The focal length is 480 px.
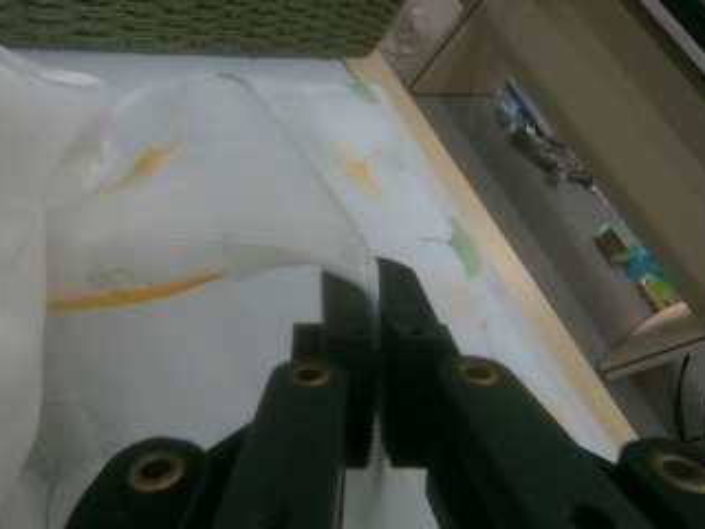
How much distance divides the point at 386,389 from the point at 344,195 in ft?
0.926

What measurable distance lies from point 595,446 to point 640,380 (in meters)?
1.416

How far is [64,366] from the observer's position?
0.204m

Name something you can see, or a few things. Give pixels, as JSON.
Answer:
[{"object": "sheer fabric", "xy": [217, 199]}]

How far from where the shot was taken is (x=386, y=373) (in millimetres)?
83

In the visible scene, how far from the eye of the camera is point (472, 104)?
1827 millimetres

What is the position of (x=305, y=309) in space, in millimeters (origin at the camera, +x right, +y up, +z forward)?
(-29, -27, 289)

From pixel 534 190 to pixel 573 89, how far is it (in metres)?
0.485

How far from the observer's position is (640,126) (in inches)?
48.16

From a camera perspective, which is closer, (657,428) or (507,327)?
(507,327)

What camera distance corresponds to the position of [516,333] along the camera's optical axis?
377mm

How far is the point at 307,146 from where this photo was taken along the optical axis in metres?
0.359

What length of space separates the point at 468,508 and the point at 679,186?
1.387 metres

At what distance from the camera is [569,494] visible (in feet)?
0.166

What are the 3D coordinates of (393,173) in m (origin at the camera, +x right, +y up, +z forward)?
(0.033, 0.075, 0.396)

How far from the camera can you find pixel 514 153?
1.806m

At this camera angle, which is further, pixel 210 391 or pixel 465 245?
pixel 465 245

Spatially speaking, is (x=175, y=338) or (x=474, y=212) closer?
(x=175, y=338)
